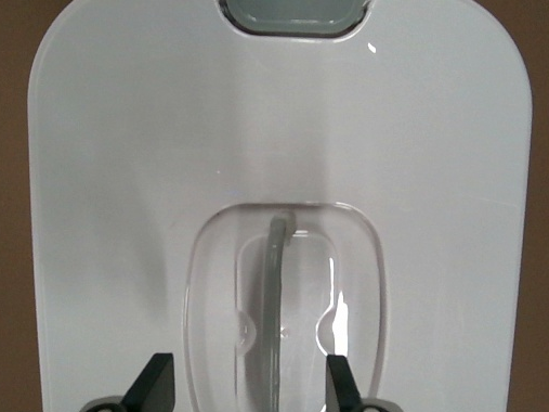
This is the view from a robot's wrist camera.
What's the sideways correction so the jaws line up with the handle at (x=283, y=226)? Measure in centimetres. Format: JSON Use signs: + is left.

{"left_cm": -1.4}

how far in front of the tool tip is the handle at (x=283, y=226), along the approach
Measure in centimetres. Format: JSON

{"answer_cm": 3.3}

